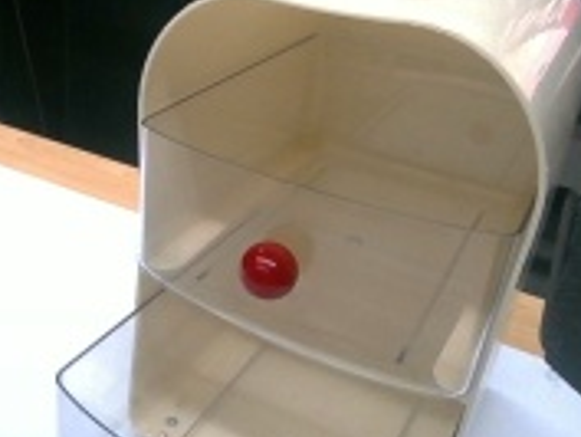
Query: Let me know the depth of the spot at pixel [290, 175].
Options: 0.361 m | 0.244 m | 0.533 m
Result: 0.361 m
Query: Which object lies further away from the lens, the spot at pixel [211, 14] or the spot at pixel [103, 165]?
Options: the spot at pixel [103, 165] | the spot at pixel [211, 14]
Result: the spot at pixel [103, 165]
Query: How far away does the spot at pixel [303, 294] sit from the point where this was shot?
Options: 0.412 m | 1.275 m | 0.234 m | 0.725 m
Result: 0.234 m
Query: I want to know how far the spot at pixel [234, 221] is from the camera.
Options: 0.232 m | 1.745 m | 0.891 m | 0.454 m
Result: 0.232 m
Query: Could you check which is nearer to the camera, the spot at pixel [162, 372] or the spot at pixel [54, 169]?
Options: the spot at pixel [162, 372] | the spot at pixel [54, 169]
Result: the spot at pixel [162, 372]
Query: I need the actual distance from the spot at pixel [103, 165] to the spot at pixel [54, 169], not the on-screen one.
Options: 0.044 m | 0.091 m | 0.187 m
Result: 0.044 m
